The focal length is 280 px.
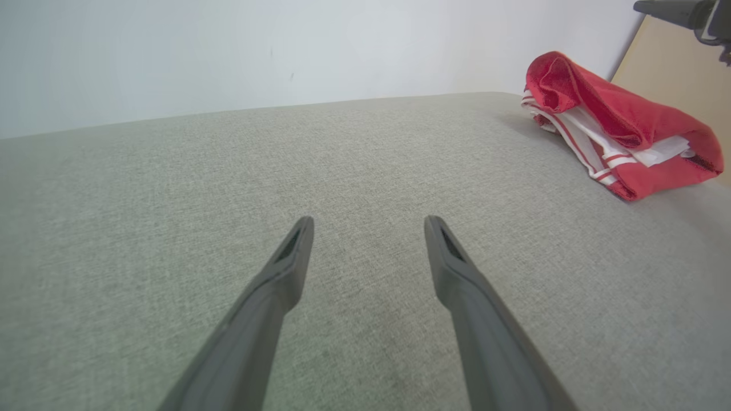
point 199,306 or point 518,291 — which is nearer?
point 199,306

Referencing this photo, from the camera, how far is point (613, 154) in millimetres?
242

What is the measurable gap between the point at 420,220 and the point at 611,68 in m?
1.220

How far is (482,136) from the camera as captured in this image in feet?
0.965

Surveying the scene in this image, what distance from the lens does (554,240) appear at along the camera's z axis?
0.593 ft

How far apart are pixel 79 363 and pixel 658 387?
0.764 ft

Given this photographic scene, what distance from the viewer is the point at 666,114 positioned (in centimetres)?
24.6

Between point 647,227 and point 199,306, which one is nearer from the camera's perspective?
point 199,306

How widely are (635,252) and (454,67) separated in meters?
0.547

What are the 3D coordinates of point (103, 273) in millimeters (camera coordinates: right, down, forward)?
(-109, 21, 113)

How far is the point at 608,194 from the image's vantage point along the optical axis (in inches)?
9.47

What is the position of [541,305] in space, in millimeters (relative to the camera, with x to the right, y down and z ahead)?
(91, 42, 141)

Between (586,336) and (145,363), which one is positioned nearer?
(145,363)

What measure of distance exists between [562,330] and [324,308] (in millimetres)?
115

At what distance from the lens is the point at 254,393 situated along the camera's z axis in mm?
65

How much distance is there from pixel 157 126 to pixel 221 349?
24.3 centimetres

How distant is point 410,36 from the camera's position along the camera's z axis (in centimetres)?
51.4

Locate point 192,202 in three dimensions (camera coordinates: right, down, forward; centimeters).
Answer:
(-9.5, -1.2, 15.5)

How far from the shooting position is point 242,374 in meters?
0.060

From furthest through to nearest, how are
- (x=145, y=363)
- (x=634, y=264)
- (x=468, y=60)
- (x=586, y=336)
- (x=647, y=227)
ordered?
(x=468, y=60), (x=647, y=227), (x=634, y=264), (x=586, y=336), (x=145, y=363)

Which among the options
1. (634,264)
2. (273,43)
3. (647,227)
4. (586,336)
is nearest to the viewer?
(586,336)

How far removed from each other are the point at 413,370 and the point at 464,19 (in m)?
0.666

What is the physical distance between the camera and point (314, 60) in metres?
0.455
